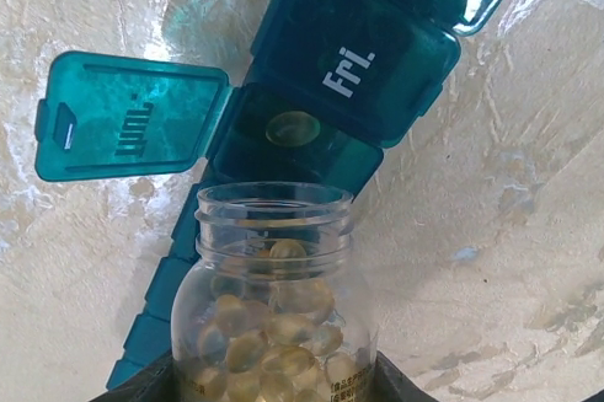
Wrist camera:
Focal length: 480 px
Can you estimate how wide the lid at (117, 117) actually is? Around 0.037 m.
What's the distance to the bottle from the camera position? Around 0.104 m.
